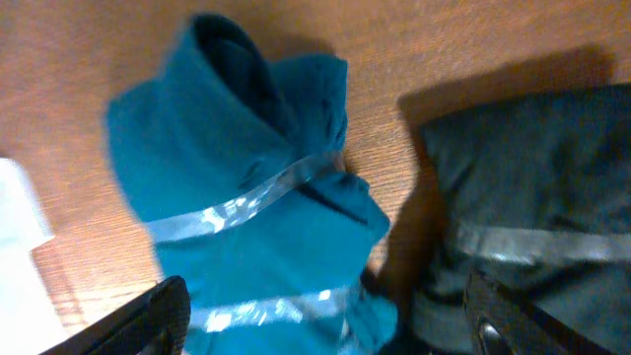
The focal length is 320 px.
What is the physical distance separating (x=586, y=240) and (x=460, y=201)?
60 mm

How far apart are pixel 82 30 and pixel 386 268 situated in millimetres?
259

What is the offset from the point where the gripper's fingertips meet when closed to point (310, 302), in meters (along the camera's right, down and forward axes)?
(-0.001, 0.029, 0.067)

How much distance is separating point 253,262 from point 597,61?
8.60 inches

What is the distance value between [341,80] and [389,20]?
51 millimetres

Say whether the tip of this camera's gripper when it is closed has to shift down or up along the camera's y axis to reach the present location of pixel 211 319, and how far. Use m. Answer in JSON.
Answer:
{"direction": "down", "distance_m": 0.043}

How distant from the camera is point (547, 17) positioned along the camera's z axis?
17.8cm

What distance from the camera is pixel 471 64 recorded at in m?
0.186

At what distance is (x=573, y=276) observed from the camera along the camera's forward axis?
0.516ft

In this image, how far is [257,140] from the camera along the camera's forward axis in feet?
0.437

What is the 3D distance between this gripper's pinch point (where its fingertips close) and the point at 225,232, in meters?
0.072

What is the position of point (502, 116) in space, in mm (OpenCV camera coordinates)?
(100, -31, 167)

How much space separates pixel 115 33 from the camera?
0.686 ft

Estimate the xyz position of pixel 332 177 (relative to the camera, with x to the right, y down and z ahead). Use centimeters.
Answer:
(1.0, 0.1, 15.4)

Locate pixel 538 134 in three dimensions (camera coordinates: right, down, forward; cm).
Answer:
(11.4, -2.1, 16.0)

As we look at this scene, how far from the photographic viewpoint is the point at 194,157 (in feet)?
0.442

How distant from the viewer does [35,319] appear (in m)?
0.259

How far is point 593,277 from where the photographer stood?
6.11 inches

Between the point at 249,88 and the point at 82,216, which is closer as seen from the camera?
the point at 249,88

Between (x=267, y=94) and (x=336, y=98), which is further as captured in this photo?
(x=336, y=98)

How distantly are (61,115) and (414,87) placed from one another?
9.52 inches

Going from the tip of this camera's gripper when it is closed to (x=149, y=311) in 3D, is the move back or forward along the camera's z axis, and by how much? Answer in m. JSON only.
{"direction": "back", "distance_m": 0.019}

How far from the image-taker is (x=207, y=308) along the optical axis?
0.557 feet

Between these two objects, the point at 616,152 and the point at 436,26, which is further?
the point at 436,26

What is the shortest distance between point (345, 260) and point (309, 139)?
0.061 m

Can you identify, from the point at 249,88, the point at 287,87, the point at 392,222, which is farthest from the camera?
the point at 392,222

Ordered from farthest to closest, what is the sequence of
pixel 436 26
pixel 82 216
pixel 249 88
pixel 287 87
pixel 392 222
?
pixel 82 216, pixel 392 222, pixel 436 26, pixel 287 87, pixel 249 88
